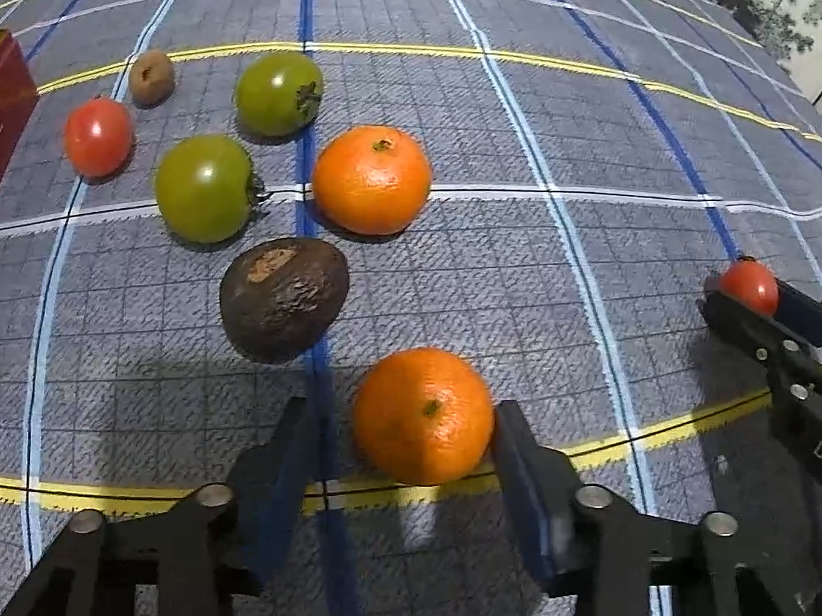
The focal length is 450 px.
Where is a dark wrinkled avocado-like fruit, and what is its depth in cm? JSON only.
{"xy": [284, 290], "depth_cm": 11.6}
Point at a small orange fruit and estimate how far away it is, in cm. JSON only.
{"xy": [422, 409], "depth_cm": 10.5}
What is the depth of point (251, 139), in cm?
17.7
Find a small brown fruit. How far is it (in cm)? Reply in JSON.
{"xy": [150, 79], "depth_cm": 16.9}
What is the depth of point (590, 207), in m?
0.184
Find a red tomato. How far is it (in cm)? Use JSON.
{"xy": [97, 135], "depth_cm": 14.1}
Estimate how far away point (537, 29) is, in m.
0.265
